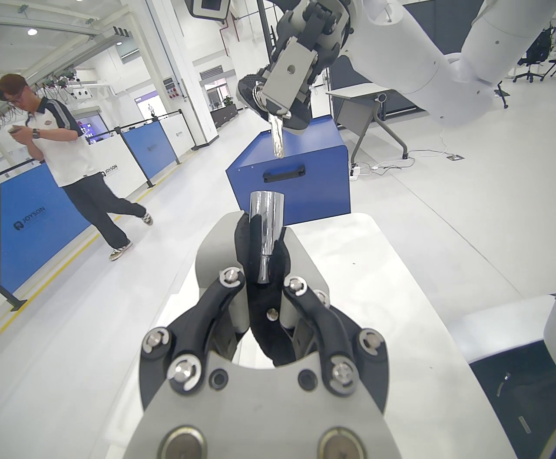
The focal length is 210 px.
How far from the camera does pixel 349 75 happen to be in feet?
11.003

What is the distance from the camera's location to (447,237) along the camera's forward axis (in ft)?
4.107

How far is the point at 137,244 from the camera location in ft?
7.510

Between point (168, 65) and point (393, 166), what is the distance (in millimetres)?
5388

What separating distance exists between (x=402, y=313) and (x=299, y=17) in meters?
0.460

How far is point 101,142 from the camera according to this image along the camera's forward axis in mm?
3274

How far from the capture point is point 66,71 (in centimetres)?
400.9

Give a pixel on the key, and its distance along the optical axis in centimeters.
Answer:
(276, 135), 13.5 centimeters

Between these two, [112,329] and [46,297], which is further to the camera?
[46,297]

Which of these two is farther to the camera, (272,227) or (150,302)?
(150,302)

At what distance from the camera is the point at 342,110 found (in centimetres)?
273.1

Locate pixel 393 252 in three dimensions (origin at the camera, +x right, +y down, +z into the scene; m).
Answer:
(0.319, 0.046, 0.511)

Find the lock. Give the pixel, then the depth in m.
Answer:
(266, 217), 0.117 m

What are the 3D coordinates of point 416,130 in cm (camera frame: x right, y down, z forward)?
(216.8, -148.1, 286.6)

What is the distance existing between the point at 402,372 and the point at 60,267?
3.455 metres

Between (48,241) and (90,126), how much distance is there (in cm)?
354.0

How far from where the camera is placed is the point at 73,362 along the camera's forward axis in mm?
1211

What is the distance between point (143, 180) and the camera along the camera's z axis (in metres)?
4.096

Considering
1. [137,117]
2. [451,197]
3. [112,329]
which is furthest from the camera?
[137,117]
